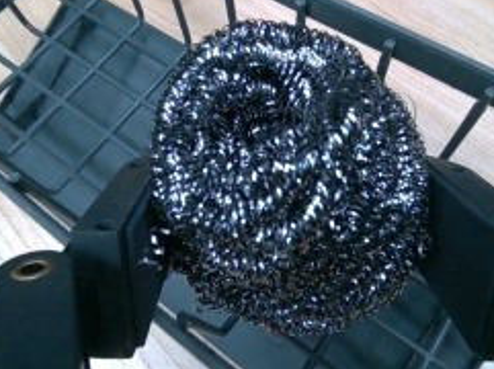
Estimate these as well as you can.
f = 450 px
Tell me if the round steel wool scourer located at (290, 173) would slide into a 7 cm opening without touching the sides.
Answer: yep
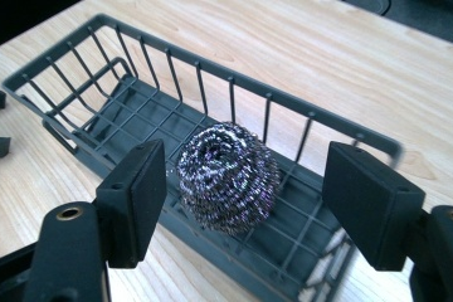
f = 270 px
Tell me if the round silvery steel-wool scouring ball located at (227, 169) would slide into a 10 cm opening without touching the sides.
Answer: yep
